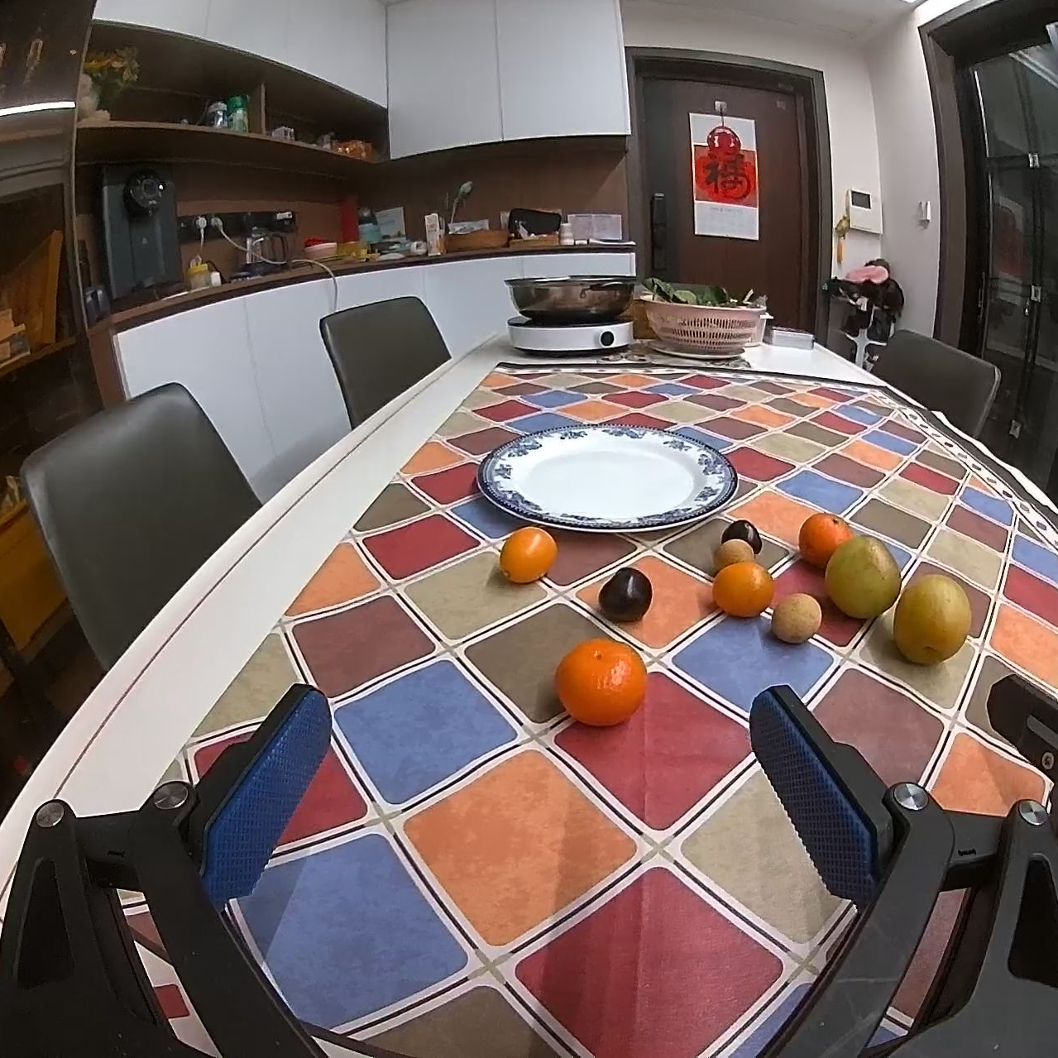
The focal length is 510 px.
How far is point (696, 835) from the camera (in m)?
0.17
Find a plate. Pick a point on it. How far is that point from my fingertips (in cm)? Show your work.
Where the fingertips would meet: pixel (539, 677), depth ≈ 13.1 cm
Plate: pixel (608, 477), depth ≈ 43.3 cm
Forward = object depth − fingertip depth = 43.3 − 13.1 = 30.2 cm
Right of the fingertips ≈ 5.8 cm
Down from the fingertips ≈ -9.3 cm
Distance = √(forward² + right² + down²) = √(30.2² + 5.8² + (-9.3)²) = 32.1 cm
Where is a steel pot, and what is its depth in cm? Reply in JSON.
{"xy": [552, 301], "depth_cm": 86.2}
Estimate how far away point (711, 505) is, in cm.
35.7
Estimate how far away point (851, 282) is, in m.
1.75
